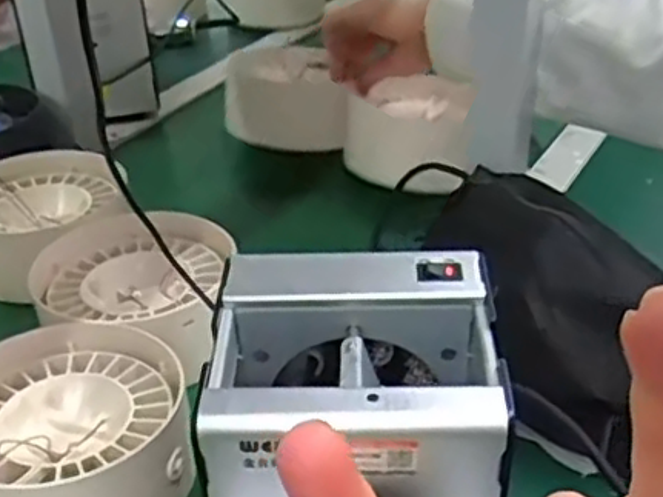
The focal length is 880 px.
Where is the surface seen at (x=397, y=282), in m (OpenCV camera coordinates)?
(0.031, 0.016, 0.411)

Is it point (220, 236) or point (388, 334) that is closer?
point (388, 334)

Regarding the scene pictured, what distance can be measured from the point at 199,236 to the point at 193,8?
74.3 cm

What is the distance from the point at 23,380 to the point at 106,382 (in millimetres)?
54

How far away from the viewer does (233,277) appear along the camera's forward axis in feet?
1.364

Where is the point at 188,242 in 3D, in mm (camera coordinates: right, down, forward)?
(-109, -3, 679)

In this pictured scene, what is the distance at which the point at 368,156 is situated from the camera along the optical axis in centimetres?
79.6

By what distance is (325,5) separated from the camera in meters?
1.398

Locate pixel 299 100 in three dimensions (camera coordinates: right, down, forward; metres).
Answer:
(-0.031, -0.137, 0.851)

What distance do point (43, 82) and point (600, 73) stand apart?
0.533 metres

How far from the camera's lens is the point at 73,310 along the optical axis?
23.64 inches

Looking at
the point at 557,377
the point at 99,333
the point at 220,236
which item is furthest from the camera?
the point at 220,236

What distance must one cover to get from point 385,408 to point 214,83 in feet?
2.411

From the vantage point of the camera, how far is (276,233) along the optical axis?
0.891 meters

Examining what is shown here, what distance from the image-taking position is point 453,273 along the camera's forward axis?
41.7 cm

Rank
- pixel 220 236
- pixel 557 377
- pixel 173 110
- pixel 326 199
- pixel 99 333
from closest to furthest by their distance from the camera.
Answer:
pixel 557 377
pixel 99 333
pixel 220 236
pixel 326 199
pixel 173 110

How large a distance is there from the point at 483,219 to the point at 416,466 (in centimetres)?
25.8

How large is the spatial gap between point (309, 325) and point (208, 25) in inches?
37.92

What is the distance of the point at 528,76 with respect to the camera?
0.655 meters

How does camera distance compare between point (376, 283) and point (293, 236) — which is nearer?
point (376, 283)

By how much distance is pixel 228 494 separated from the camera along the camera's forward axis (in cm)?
35.9

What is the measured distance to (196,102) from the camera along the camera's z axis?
1029mm

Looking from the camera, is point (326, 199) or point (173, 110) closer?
point (326, 199)
